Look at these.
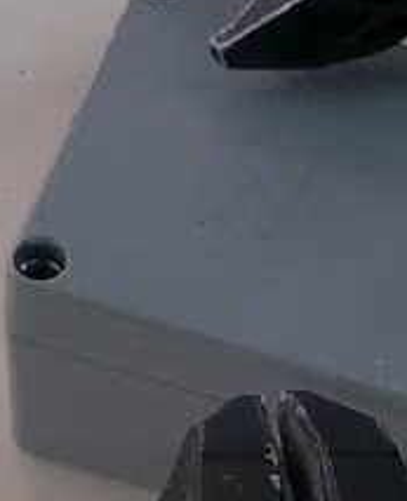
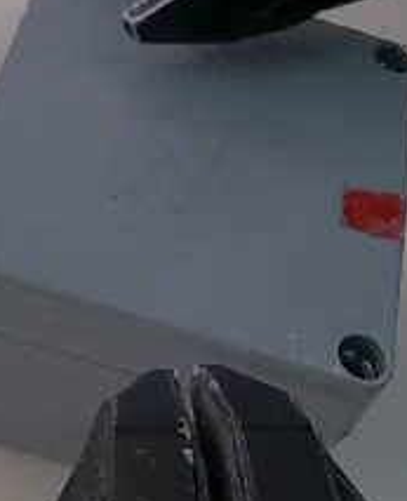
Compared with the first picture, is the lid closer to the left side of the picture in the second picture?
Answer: Yes.
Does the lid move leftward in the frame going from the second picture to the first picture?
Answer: No.
